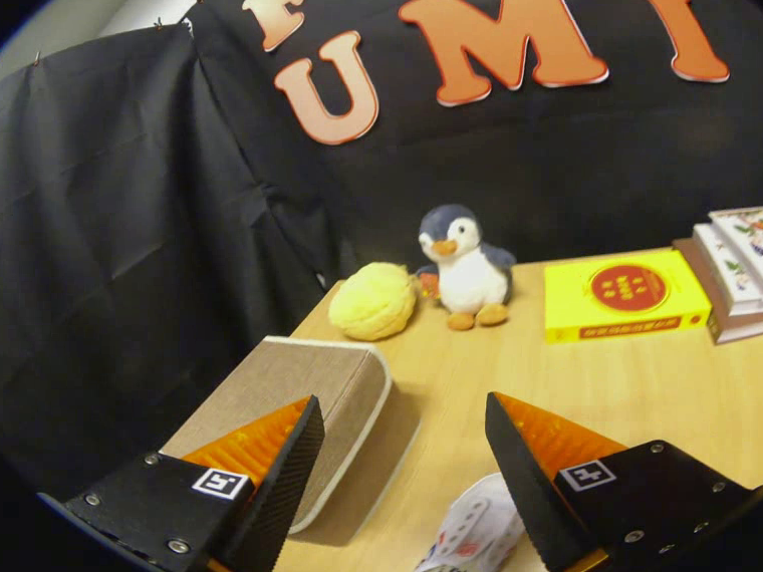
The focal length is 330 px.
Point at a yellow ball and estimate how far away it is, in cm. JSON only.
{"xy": [373, 300], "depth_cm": 55.5}
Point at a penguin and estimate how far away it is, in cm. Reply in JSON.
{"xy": [464, 267], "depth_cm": 52.5}
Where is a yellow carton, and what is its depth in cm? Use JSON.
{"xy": [624, 295], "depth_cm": 41.9}
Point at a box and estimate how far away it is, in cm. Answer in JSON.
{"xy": [305, 385], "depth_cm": 30.3}
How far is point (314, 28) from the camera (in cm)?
60.9
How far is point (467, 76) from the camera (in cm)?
55.9
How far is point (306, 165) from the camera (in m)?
0.923
